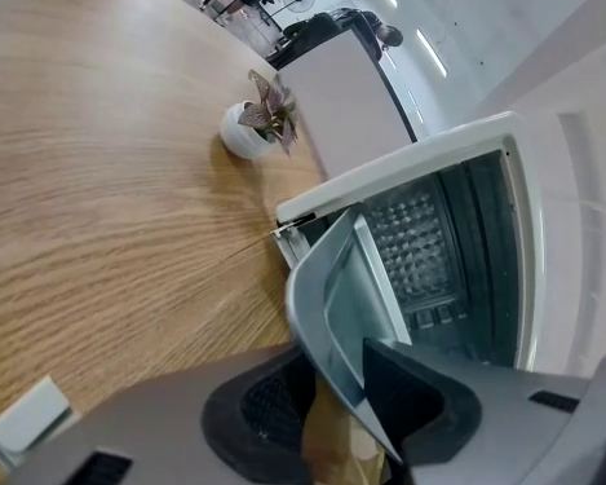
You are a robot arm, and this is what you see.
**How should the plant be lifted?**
By its pot, gently

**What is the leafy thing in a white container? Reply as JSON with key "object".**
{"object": "potted plant"}

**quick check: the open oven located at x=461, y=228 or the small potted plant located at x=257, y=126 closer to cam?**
The small potted plant.

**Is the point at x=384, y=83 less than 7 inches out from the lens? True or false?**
False.

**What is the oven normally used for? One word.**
Cooking

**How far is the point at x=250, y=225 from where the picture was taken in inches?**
Roughly 8 inches.

